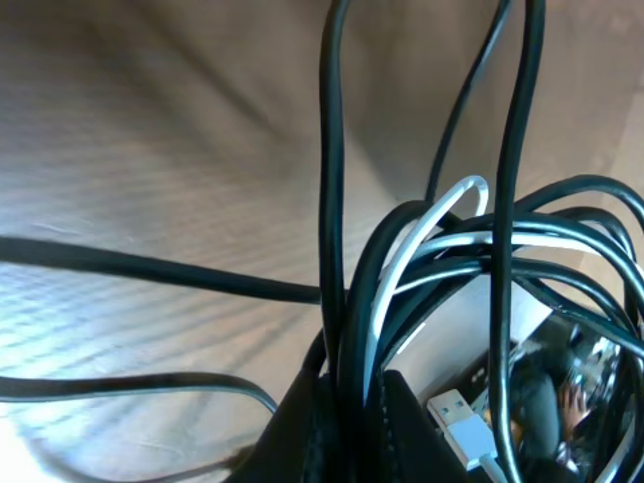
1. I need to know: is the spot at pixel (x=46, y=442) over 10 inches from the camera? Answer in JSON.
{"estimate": false}
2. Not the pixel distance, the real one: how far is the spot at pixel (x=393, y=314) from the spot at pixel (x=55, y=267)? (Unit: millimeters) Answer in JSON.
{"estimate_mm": 113}
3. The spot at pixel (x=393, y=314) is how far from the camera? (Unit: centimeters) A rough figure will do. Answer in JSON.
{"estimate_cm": 10}
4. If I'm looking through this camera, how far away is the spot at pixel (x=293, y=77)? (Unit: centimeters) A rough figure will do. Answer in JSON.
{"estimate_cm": 19}
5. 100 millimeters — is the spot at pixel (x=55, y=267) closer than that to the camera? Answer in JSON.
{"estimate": false}
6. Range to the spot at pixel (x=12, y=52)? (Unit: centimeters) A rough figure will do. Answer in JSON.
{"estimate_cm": 12}
